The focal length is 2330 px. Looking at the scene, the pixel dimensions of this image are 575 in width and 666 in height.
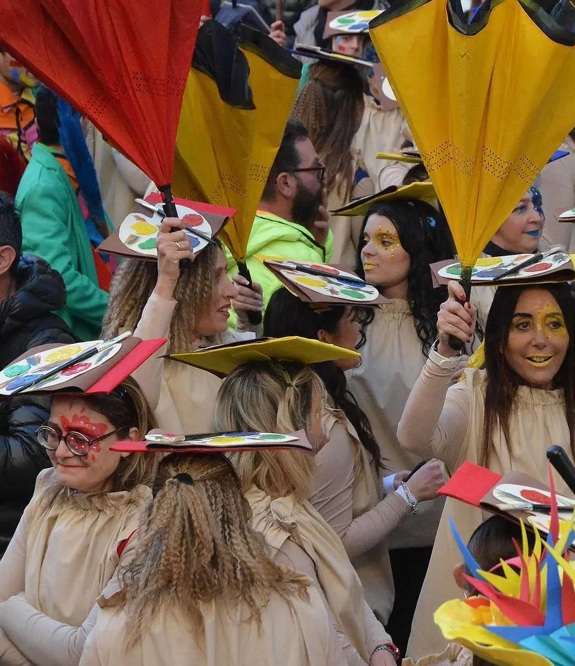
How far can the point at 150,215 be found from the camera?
28.6 ft

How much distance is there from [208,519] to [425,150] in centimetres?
182

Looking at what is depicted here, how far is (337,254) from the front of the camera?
11852 millimetres

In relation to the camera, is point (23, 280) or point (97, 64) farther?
point (23, 280)

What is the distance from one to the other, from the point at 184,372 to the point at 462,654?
3.15m

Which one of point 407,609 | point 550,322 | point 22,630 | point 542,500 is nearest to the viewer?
point 542,500

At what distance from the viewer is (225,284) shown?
8.54 metres

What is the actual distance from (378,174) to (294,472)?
6.30m

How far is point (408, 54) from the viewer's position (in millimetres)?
6888

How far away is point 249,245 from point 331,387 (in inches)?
55.6

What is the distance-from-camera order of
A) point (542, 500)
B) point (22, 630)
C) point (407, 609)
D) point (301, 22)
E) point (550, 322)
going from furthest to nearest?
point (301, 22) → point (407, 609) → point (550, 322) → point (22, 630) → point (542, 500)

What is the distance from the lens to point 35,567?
667 centimetres

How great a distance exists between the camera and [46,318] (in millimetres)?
8546

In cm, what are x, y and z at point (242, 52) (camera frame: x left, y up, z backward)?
(17, 104, -866)

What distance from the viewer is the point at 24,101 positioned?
12.4 metres

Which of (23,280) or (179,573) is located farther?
(23,280)

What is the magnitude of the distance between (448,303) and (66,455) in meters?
1.24

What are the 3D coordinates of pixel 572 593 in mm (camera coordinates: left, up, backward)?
(-473, -432, -3865)

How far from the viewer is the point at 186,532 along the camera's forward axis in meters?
5.67

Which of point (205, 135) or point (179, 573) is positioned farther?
point (205, 135)

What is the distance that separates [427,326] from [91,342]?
287 centimetres

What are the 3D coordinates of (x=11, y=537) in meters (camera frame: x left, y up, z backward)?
(0.95, -0.70, -8.02)

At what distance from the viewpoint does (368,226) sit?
999 centimetres
